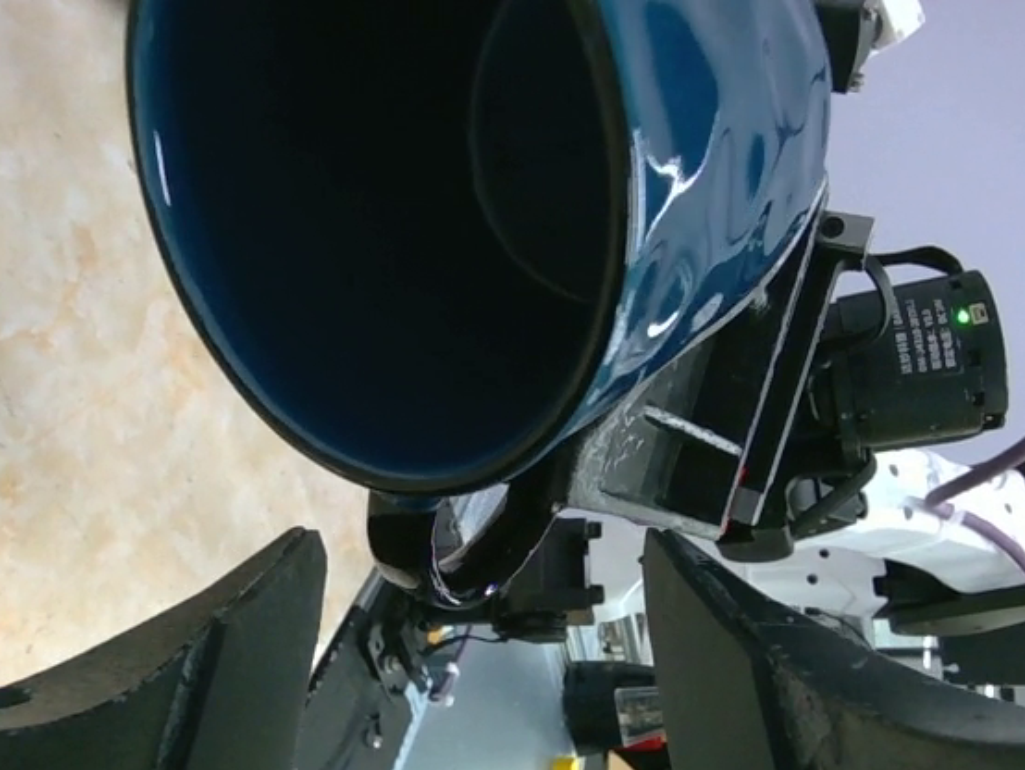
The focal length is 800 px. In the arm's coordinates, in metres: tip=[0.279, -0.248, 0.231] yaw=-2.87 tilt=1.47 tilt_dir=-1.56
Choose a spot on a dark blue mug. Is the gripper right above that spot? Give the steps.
Dark blue mug: pixel (481, 193)
Going straight down, the gripper lands at: (471, 549)
Offset right in the picture ≈ -0.013 m
Offset up in the picture ≈ 0.072 m
Picture right, in the arm's axes = (cos(yaw), sin(yaw)) = (cos(-2.87), sin(-2.87)) = (-0.963, -0.268)
Picture up, in the arm's axes = (-sin(yaw), cos(yaw)) = (0.268, -0.963)
Move = offset right · picture right + offset up · picture up = -0.013 · (-0.963, -0.268) + 0.072 · (0.268, -0.963) = (0.032, -0.066) m
Target = tip + move = (0.279, -0.248) + (0.032, -0.066) = (0.311, -0.314) m
Length of the move = √(0.032² + (-0.066)²) = 0.073 m
Lined up (within 0.02 m)? 0.073 ≥ 0.02, so no
